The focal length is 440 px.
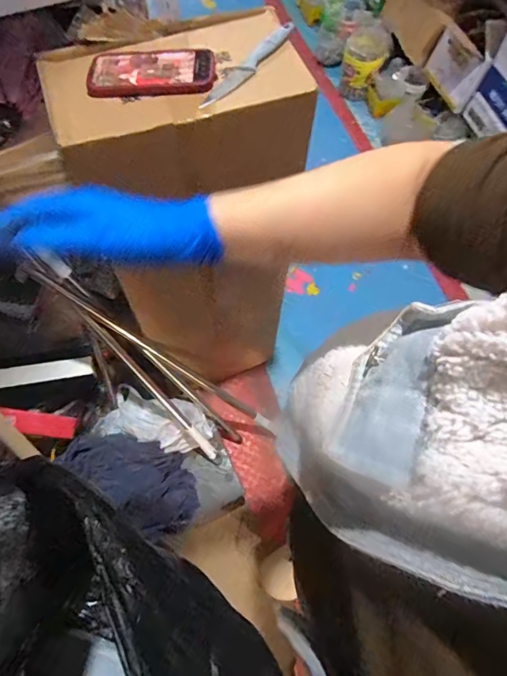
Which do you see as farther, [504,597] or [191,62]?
[191,62]

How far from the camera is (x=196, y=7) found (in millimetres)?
2066

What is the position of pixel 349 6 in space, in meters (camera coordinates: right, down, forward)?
(0.404, -1.390, 1.755)

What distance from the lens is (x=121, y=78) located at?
0.537 meters

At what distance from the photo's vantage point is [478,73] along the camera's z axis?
1.418 metres

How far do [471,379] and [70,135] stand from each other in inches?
20.61

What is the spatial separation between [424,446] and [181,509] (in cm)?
103.5

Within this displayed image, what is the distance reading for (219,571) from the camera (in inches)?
49.18

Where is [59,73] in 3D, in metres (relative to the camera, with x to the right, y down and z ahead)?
(-0.268, -0.365, 0.566)

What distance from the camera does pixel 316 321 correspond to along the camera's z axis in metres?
1.328

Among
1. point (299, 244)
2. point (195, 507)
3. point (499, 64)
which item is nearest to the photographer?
point (299, 244)

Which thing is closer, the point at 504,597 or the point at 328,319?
the point at 504,597

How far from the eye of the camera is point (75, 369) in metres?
1.108

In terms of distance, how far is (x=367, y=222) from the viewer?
0.338 m

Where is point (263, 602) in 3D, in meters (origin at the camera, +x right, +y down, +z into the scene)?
(0.024, 0.697, 1.223)

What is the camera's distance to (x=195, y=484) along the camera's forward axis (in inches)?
45.24

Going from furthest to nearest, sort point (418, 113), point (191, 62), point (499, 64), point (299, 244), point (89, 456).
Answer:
point (418, 113), point (499, 64), point (89, 456), point (191, 62), point (299, 244)

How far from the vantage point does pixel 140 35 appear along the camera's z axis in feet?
1.902

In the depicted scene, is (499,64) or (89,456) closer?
(89,456)

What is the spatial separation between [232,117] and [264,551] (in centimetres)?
106.0

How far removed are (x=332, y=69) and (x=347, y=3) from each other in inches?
10.81

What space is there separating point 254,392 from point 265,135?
34.06 inches

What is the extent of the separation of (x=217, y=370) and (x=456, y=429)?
1115 mm
